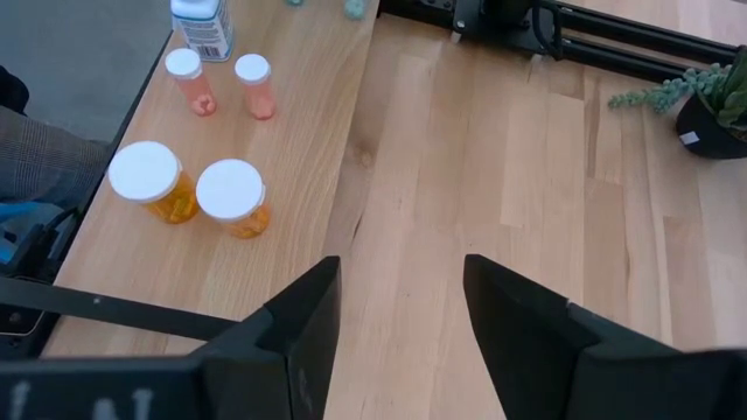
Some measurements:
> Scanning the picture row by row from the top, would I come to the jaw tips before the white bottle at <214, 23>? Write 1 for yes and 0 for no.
0
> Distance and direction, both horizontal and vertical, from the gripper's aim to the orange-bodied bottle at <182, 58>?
165 mm to the left and 60 mm up
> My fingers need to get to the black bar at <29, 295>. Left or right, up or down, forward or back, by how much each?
163 mm to the left, 39 mm down and 43 mm forward
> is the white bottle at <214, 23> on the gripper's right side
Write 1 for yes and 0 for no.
0
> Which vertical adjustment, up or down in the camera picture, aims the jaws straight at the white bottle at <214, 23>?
up
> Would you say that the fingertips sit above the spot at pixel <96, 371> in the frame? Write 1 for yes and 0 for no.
1
